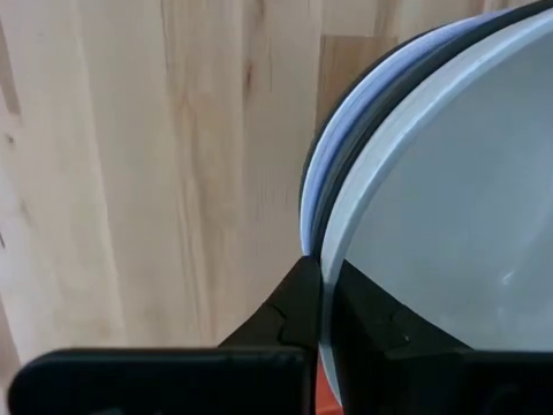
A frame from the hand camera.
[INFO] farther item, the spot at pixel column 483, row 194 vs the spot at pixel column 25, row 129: The spot at pixel column 25, row 129.
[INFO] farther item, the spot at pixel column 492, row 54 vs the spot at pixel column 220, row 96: The spot at pixel column 220, row 96.
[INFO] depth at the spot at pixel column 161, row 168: 24 centimeters.
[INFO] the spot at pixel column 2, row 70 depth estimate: 23 centimeters.
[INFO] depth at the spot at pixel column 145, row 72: 22 centimeters.
